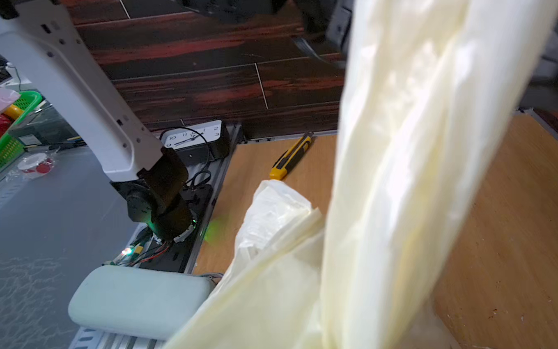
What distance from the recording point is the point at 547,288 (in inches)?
12.01

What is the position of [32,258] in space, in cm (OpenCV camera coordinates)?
(-41.6, 13.4, 57.7)

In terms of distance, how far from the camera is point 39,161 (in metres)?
0.776

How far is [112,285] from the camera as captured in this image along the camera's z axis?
1.384 feet

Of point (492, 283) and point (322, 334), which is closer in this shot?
point (322, 334)

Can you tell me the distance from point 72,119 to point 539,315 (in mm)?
602

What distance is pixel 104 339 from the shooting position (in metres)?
0.431

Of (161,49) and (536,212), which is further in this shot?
(161,49)

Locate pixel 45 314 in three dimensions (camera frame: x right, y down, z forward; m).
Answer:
(-0.332, 0.191, 0.485)

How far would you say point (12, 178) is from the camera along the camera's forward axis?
2.575ft

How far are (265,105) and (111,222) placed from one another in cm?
39.2

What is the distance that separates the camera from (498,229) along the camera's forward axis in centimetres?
37.8

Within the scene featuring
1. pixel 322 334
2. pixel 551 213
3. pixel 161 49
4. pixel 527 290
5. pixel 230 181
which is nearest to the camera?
pixel 322 334

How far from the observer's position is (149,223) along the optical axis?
475mm

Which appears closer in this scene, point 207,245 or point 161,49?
point 207,245

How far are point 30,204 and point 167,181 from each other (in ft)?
1.425

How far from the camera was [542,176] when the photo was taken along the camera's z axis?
41.9 cm

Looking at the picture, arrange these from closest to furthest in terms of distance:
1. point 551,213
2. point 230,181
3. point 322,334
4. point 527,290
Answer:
point 322,334
point 527,290
point 551,213
point 230,181

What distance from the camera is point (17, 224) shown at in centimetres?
65.6

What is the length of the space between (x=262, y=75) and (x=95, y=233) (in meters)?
0.441

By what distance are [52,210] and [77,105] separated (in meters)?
0.410

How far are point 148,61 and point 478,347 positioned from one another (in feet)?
2.554

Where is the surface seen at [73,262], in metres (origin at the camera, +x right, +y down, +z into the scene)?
(-0.336, 0.138, 0.548)
